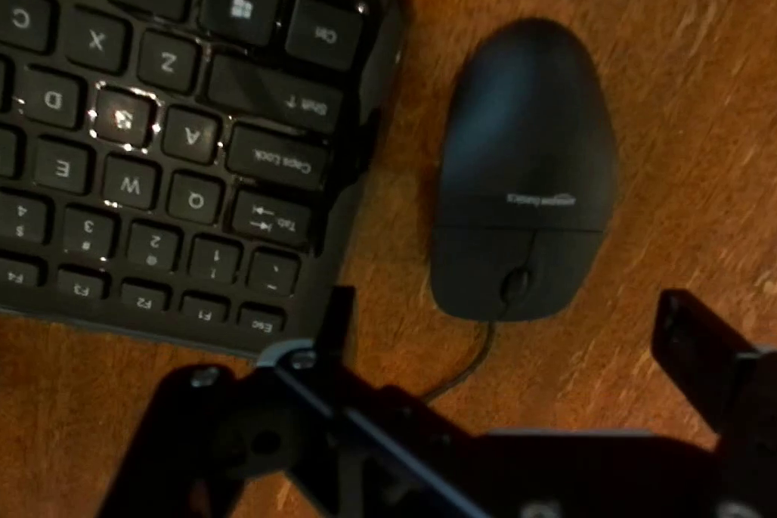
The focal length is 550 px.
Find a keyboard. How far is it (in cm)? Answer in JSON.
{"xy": [123, 162], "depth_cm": 16.3}
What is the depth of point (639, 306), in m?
0.234
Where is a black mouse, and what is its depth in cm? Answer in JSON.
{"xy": [523, 162], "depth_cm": 16.8}
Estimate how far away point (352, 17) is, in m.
0.156
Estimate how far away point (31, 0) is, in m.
0.146
